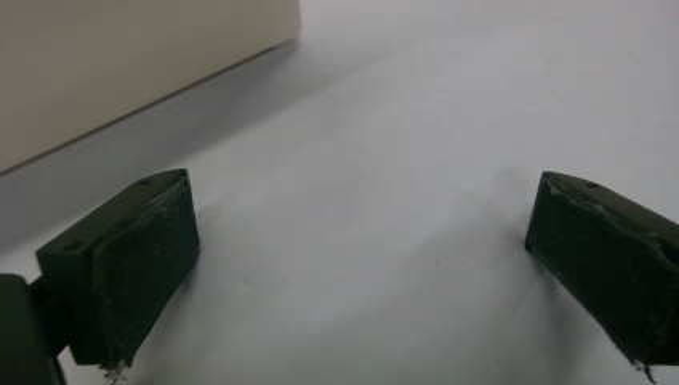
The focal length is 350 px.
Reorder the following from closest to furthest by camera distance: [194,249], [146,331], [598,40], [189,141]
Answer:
[146,331] < [194,249] < [189,141] < [598,40]

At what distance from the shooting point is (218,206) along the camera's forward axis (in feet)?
0.334

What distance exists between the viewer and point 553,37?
0.135 metres

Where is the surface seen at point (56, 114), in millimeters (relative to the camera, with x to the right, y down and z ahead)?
(-79, -22, 97)

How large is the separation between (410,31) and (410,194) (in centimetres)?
6.9

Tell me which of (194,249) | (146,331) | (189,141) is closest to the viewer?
(146,331)

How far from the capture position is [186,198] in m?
0.080

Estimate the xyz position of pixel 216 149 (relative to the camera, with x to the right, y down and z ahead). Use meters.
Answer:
(-0.039, -0.014, 0.110)

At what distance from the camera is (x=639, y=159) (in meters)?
0.113

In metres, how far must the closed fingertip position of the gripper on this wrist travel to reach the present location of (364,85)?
0.046

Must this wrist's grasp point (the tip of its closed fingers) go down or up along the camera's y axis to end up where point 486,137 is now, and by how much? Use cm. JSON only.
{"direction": "up", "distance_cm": 2.6}

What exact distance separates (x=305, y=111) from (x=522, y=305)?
0.087m

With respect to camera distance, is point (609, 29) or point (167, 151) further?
point (609, 29)

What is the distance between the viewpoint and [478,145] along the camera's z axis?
113 mm

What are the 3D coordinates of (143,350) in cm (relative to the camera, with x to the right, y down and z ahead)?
(-4.7, 3.8, 8.3)

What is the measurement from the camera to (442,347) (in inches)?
3.44

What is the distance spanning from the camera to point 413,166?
0.109 metres

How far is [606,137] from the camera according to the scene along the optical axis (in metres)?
0.116

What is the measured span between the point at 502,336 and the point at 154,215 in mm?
87

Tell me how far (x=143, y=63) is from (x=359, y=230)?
3.11 inches

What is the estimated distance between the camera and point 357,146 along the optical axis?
0.112 meters

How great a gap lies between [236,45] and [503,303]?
11.1 centimetres

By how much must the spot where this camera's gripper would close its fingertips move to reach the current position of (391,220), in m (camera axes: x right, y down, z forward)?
(0.006, 0.001, -0.012)

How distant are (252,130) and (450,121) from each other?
0.066 metres

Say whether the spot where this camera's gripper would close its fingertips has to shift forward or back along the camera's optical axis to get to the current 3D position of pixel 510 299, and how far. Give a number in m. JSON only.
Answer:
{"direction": "back", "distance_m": 0.021}

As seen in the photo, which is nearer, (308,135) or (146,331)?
(146,331)

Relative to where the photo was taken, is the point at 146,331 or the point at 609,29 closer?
the point at 146,331
